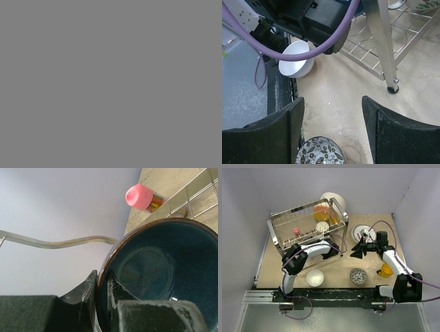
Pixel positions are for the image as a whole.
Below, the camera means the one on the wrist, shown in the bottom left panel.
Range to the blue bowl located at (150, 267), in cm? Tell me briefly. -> Approximately 17.9 centimetres.
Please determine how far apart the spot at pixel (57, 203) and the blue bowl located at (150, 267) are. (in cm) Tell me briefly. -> Estimated: 44.3 centimetres.
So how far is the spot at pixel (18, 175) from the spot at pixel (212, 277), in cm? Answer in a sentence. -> I'd say 58.7 centimetres.
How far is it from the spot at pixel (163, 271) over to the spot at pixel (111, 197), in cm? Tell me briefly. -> Straight line: 45.9 centimetres.
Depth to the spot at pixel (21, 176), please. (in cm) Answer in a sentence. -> It's roughly 44.3 centimetres from the lens.
